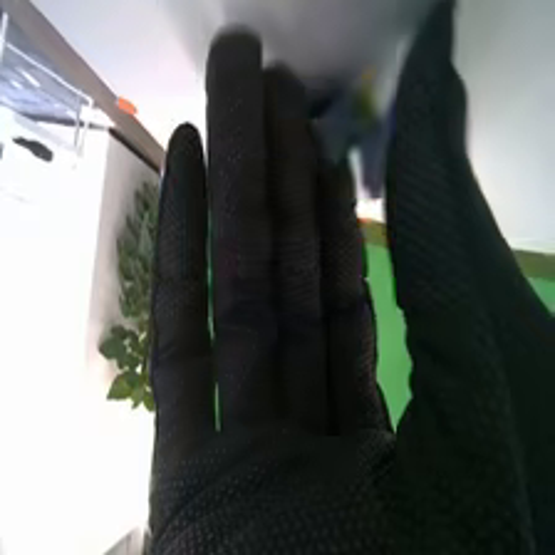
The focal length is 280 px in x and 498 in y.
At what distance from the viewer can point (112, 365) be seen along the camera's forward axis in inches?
105.60

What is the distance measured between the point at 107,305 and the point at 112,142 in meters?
0.84

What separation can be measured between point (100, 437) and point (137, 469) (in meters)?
0.62

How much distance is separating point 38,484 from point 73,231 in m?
1.26

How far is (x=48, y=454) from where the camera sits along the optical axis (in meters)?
2.39

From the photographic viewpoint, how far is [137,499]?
3.25 m

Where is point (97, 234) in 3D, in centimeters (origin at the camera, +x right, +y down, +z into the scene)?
(-160.3, -20.5, 244.4)

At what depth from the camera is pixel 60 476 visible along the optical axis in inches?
96.43

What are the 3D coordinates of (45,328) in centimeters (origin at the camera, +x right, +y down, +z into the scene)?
(-194.3, 24.6, 229.9)

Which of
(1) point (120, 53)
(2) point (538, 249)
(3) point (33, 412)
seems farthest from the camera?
(3) point (33, 412)

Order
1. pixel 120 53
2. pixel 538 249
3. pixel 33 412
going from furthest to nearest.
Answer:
pixel 33 412, pixel 538 249, pixel 120 53

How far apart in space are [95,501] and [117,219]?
5.222 ft

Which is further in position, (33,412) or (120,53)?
(33,412)

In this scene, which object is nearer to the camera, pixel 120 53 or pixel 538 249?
pixel 120 53

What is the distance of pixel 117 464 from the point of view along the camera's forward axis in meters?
2.90

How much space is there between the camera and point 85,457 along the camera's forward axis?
8.497 feet

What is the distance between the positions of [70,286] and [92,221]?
1.163 ft

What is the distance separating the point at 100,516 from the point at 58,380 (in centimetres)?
96.7

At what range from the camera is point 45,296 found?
2.27 metres

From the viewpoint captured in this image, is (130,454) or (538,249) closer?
(538,249)

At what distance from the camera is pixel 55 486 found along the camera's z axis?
243.5 centimetres

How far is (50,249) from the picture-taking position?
225.6cm

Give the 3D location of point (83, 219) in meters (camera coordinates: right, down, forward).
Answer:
(-1.684, -0.271, 2.371)
